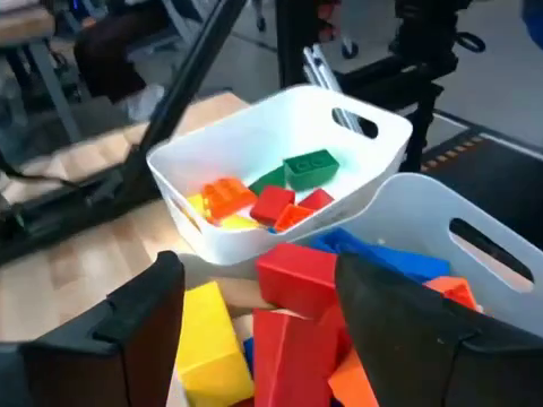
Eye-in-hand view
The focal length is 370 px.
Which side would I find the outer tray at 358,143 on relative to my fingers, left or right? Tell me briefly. Right for the outer tray at 358,143.
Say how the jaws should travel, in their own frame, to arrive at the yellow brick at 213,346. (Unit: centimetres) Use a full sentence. It needs 1.7 centimeters to the left, 6.8 centimeters down and 4.6 centimeters forward.
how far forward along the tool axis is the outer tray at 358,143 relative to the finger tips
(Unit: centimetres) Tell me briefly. Around 23.2 centimeters forward.
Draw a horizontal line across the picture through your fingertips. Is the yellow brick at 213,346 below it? Yes.
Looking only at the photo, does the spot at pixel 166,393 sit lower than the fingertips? Yes.
